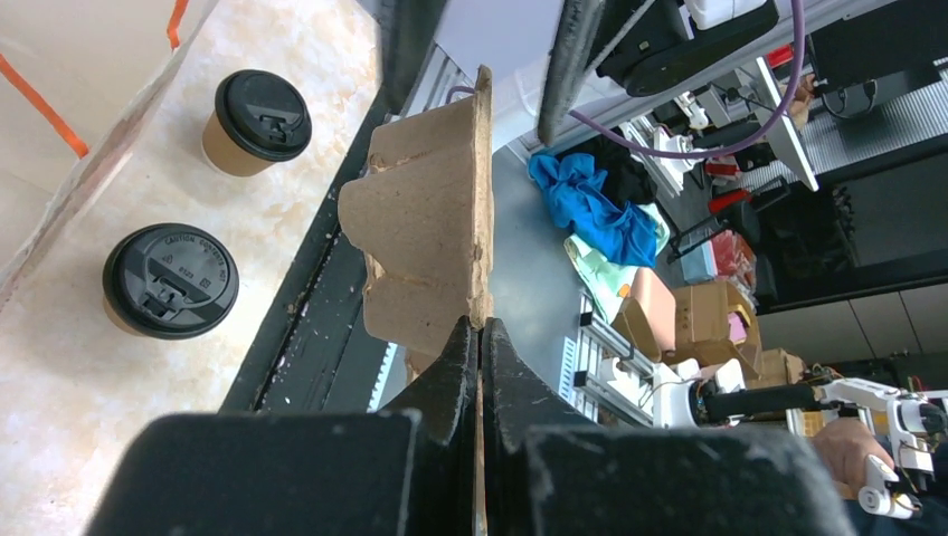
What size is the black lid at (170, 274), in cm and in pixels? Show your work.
Physical span ≈ 8.7 cm
Edges: (170, 223), (170, 338)
Span in pixels = 338 - 223 = 115 px
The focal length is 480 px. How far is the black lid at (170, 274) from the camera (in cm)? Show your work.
Distance = focal length · physical span / span in pixels = 480 · 8.7 / 115 = 36.3 cm
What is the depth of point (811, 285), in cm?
394.3
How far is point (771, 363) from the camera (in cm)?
327.3
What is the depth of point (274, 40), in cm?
59.4
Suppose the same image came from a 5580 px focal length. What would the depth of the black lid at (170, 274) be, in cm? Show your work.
Distance = focal length · physical span / span in pixels = 5580 · 8.7 / 115 = 422.1 cm
